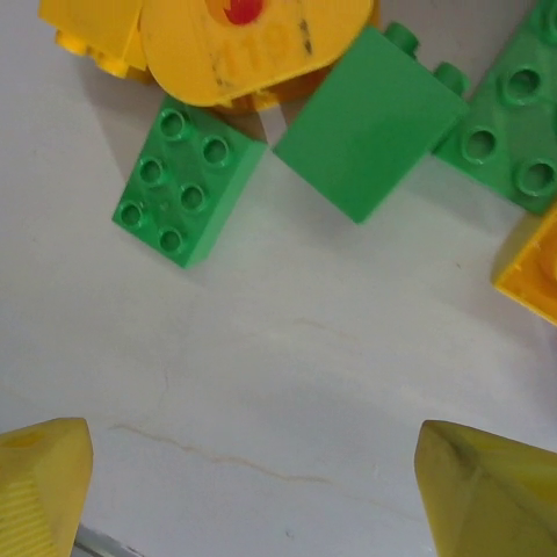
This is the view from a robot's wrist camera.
If you're looking at the bigger green brick at (373, 122) in the image and want to look at the small green brick at (187, 180) next, which way do you shift your gaze, left or right?
A. right B. left
B.
A speaker who always confuses left and right asks for 'the left one' of the small green brick at (187, 180) and the bigger green brick at (373, 122) in this picture. Which do they actually want, the bigger green brick at (373, 122) or the small green brick at (187, 180)?
A. the bigger green brick B. the small green brick
A.
